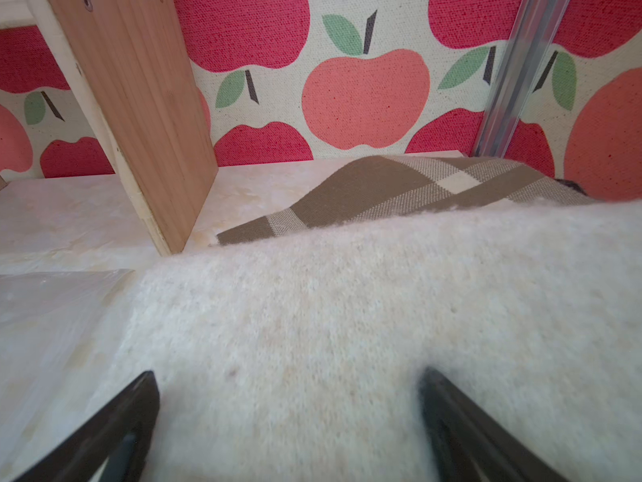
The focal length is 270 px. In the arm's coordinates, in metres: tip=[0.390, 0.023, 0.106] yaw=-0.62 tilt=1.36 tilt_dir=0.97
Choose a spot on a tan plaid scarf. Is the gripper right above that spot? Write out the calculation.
Tan plaid scarf: at (381, 186)
Going straight down, the gripper lands at: (286, 392)
Error right in the image ≈ 0.090 m
Error up in the image ≈ 0.191 m
Image right, in the arm's axes = (cos(yaw), sin(yaw)) = (cos(-0.62), sin(-0.62)) = (0.814, -0.581)
Image up, in the arm's axes = (-sin(yaw), cos(yaw)) = (0.581, 0.814)
Move = error right * image right + error up * image up = 0.090 * (0.814, -0.581) + 0.191 * (0.581, 0.814) = (0.184, 0.103) m
Target = tip + move = (0.390, 0.023) + (0.184, 0.103) = (0.574, 0.126) m
Length of the move = sqrt(0.184^2 + 0.103^2) = 0.211 m
Lined up (within 0.02 m)? 0.211 >= 0.02, so no
